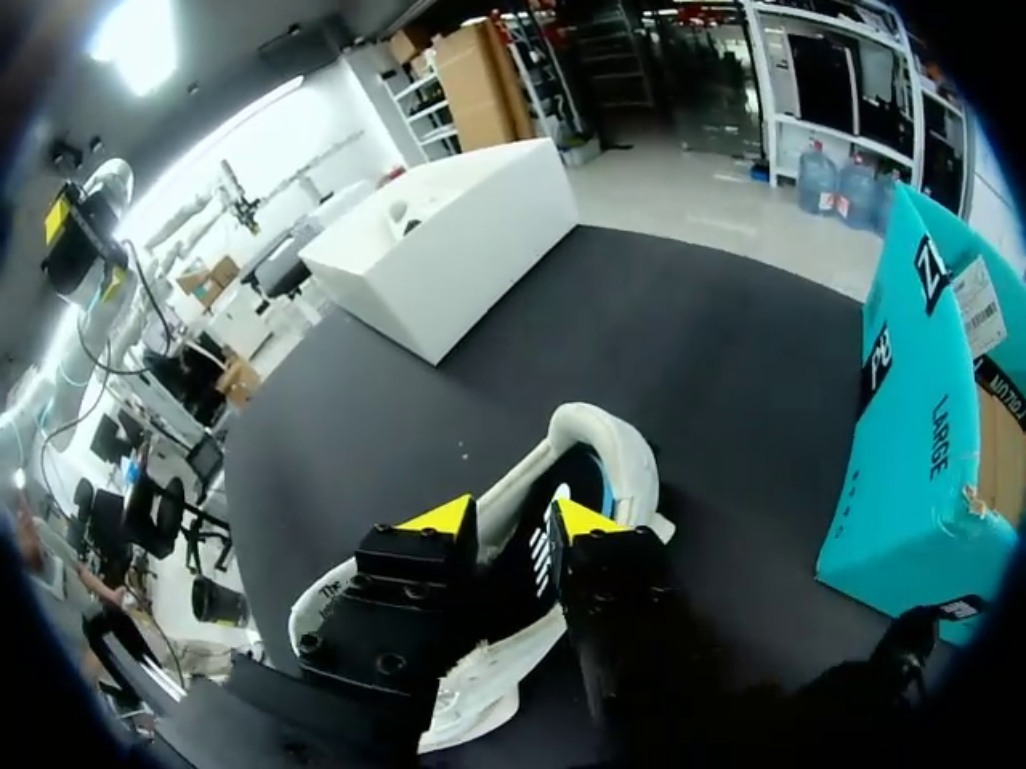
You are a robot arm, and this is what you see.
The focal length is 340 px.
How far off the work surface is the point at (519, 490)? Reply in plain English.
It's 0.081 meters up.
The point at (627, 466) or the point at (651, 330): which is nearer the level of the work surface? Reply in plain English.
The point at (651, 330) is lower.
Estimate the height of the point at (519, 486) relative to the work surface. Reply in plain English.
It's 0.081 meters up.
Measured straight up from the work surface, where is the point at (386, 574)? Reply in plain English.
It's 0.167 meters up.
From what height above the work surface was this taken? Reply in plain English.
The camera is at 0.238 meters.
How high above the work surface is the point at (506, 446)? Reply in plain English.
It's 0.000 meters up.
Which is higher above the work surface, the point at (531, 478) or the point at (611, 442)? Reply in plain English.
It's the point at (611, 442).
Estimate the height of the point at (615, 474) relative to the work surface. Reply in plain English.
Its height is 0.111 meters.
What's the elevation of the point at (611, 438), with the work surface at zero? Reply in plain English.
Its height is 0.118 meters.
